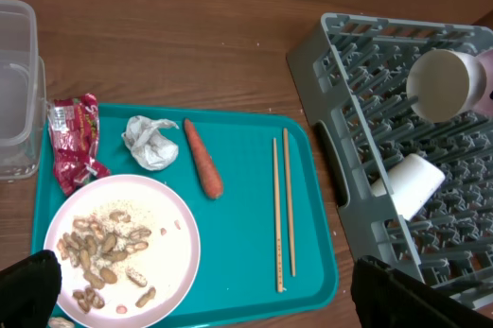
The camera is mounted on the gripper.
Measured along the approach axis, the fingertips are short of the plate at <132, 189> by 28 centimeters.
